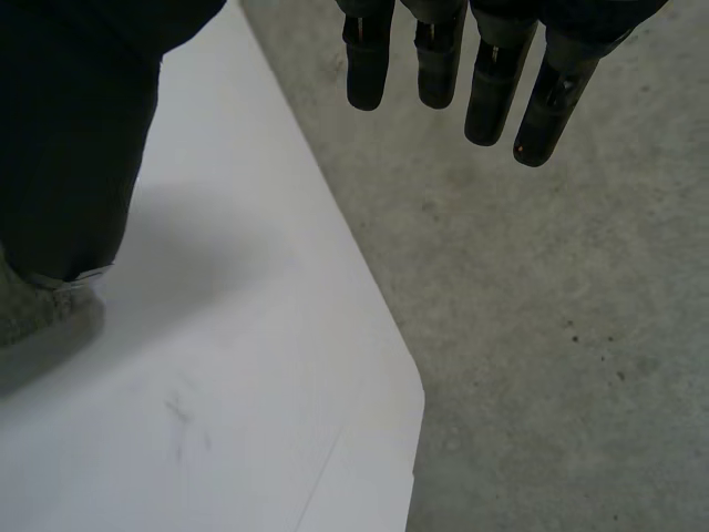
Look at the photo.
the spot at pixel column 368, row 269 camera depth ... 59.2 cm
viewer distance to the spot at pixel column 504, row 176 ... 51.8 cm
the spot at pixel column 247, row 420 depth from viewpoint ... 27.1 cm
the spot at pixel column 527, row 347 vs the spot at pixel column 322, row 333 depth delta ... 16.8 cm
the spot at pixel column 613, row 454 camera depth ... 58.3 cm
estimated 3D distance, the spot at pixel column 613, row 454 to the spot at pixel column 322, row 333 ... 46.3 cm
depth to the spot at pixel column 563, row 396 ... 57.8 cm
